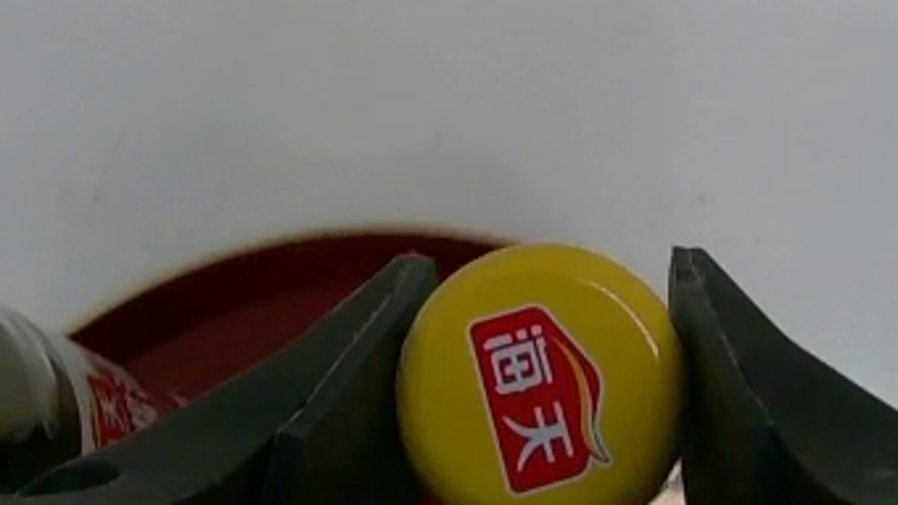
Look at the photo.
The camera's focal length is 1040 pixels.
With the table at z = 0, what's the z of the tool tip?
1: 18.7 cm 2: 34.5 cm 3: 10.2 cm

1

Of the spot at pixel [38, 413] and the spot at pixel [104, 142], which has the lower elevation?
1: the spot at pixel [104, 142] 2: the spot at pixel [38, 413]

1

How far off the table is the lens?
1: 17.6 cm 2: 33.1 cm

2

